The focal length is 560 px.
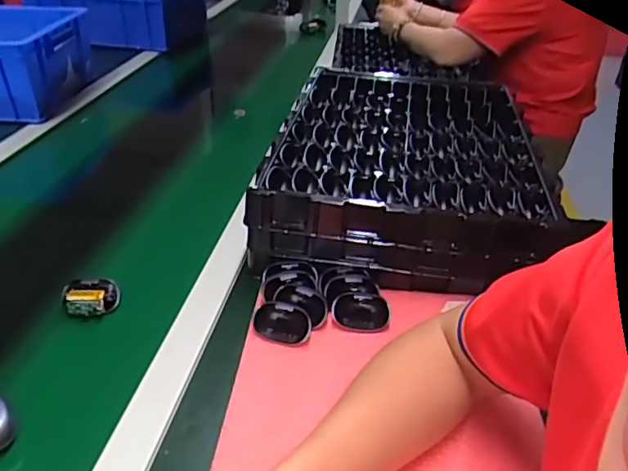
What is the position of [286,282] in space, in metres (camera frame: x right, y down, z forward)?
(-0.029, 0.050, 0.590)

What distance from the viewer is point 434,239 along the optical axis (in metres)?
0.59

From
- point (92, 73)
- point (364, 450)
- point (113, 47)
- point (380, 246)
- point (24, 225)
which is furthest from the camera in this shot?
point (113, 47)

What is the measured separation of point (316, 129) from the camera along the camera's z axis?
2.593 feet

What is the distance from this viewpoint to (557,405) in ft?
1.03

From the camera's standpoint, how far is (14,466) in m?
0.48

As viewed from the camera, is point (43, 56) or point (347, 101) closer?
point (347, 101)

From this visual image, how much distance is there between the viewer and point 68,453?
1.679 feet

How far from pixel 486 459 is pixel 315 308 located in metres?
0.21

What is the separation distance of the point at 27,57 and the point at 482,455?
0.97m

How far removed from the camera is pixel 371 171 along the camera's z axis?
699 millimetres

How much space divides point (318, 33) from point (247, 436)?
73.23 inches

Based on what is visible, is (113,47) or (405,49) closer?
(405,49)

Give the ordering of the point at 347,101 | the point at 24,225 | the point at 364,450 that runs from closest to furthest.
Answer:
the point at 364,450
the point at 347,101
the point at 24,225

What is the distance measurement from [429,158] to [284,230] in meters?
0.24

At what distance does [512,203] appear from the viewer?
633 mm

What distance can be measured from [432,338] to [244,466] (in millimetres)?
179

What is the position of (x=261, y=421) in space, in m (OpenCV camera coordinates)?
(-0.044, 0.154, 0.463)

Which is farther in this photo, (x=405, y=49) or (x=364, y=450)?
(x=405, y=49)

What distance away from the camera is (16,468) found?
0.48m

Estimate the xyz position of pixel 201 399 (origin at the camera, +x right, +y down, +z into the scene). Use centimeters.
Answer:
(-10.0, 14.6, 49.8)

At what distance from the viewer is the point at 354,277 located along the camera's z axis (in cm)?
59.9

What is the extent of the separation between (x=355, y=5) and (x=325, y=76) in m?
0.90
